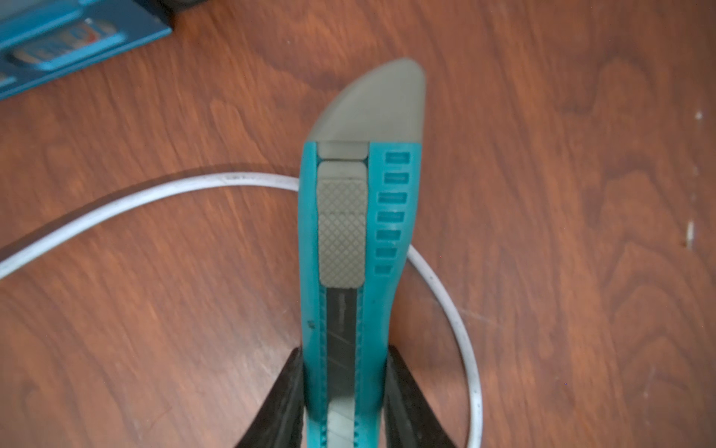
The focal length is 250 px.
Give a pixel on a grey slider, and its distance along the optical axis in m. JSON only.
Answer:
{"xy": [340, 232], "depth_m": 0.070}

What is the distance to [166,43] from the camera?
0.084 m

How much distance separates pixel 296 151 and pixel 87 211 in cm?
8.3

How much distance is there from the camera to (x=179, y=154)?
90mm

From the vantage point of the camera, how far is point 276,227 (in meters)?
0.092

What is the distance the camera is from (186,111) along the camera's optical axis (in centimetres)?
8.7

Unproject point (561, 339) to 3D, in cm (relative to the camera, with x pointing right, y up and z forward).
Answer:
(8.1, -4.2, 9.4)

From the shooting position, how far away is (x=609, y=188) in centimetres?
8.5

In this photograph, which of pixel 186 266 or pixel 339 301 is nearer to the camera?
pixel 339 301

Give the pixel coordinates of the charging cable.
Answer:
(232, 180)

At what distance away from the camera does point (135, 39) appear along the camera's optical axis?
0.082 m

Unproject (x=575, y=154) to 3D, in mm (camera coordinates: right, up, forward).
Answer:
(77, 21, 84)

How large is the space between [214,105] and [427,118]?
7.3cm

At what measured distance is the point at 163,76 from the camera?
0.086 meters

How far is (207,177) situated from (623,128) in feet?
0.461

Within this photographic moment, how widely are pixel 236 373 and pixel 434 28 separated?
0.139 metres

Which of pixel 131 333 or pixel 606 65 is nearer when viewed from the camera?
pixel 606 65

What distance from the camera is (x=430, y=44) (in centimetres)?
8.0
